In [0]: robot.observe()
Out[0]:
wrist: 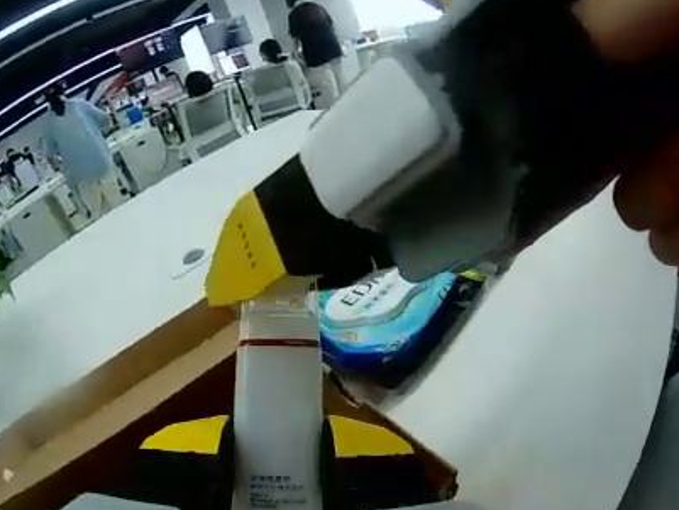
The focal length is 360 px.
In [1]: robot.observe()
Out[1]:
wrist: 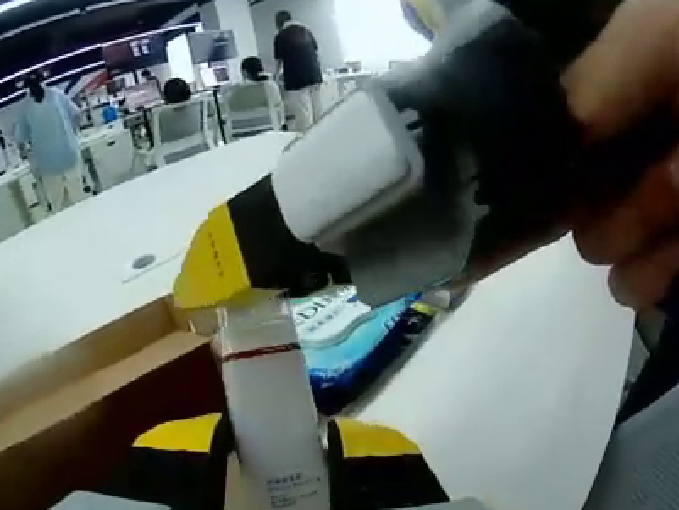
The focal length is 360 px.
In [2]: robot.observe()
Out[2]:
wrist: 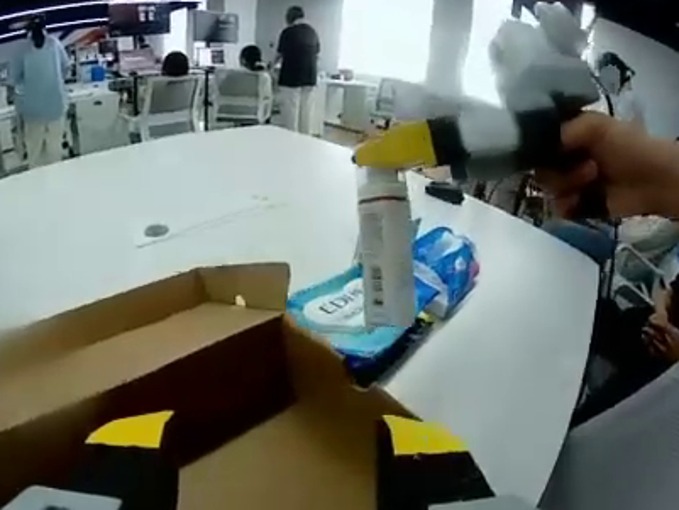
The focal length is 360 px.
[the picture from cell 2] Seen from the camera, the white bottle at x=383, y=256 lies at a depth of 22 cm.
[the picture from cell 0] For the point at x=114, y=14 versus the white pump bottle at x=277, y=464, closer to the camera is the white pump bottle at x=277, y=464.
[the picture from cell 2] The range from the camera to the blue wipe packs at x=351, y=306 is 35 cm.
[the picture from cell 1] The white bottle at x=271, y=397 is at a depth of 10 cm.
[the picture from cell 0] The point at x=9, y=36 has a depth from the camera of 215 cm.
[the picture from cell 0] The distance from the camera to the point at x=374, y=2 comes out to 402 cm.
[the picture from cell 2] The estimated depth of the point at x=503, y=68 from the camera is 20 cm.
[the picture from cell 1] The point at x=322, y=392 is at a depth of 25 cm.
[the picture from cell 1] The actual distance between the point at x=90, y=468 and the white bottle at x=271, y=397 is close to 19 cm.
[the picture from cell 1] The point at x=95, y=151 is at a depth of 231 cm.
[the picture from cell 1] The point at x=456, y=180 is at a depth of 7 cm.
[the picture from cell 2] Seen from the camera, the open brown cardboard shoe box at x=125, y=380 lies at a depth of 18 cm.
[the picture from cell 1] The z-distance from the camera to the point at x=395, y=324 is 29 cm.
